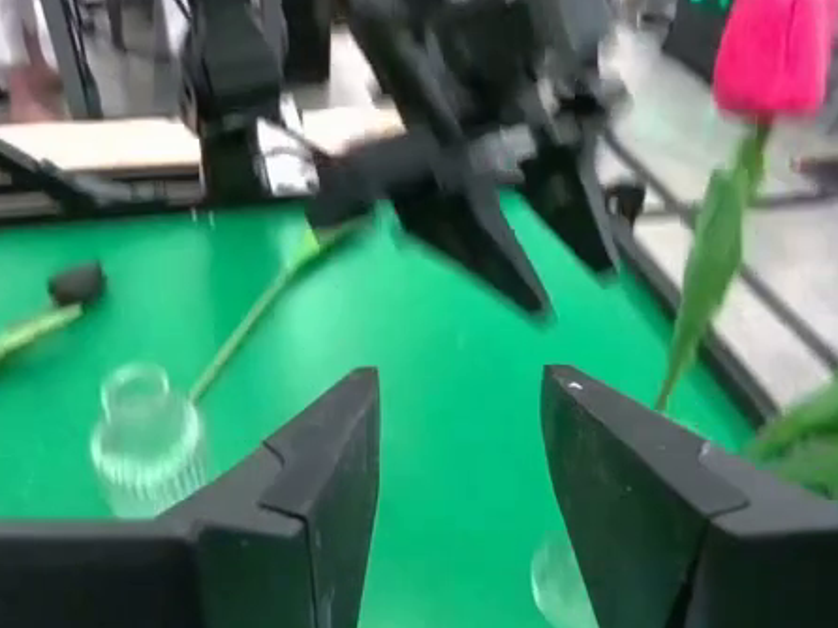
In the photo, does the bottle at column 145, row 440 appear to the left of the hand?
yes

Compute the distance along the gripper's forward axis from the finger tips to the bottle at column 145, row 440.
approx. 16.7 cm

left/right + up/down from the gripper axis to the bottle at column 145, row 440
left by 13.6 cm and down by 12.3 cm

